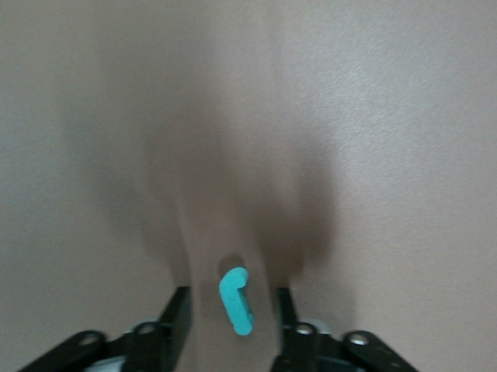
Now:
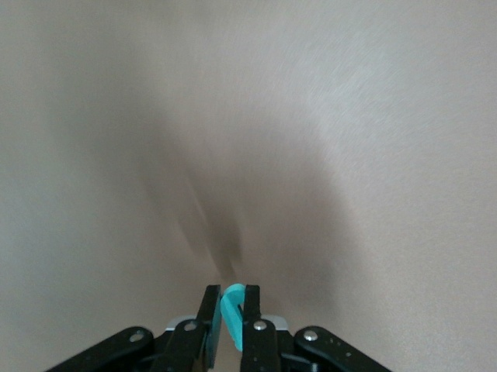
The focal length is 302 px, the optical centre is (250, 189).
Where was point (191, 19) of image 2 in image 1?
out of view
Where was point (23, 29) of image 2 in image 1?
out of view
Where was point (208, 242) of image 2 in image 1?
[261, 177]
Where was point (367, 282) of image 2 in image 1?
[442, 274]
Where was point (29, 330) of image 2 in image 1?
[7, 233]
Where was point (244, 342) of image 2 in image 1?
on the gripper
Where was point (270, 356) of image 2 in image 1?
on the gripper
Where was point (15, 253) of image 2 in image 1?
[14, 134]
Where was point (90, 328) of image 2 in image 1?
[82, 249]
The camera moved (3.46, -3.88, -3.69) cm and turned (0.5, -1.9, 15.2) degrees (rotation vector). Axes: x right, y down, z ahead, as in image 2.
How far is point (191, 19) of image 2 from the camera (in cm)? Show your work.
Same point in image 1: out of view, so can't triangulate
Depth: about 16.5 cm
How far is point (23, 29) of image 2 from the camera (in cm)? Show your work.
Same point in image 1: out of view, so can't triangulate
Depth: about 17.8 cm
